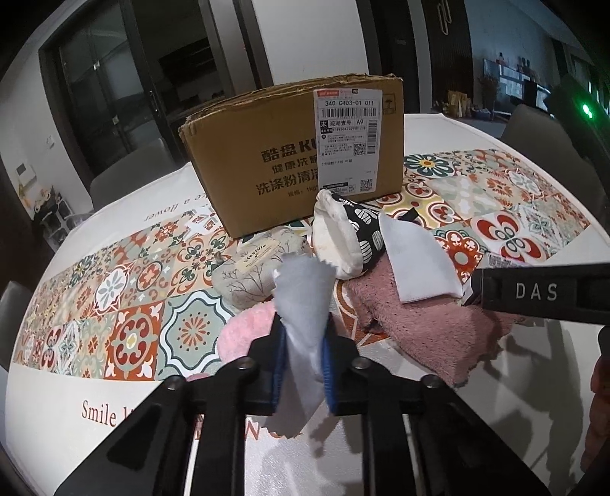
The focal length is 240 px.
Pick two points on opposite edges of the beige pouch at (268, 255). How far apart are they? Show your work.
Real span ≈ 9.4 cm
Endpoints: (223, 301), (293, 231)
Apparent span = √((293 - 223)² + (301 - 231)²) = 99 px
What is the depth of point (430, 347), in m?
0.14
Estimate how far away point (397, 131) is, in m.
0.22
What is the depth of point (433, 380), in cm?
6.2
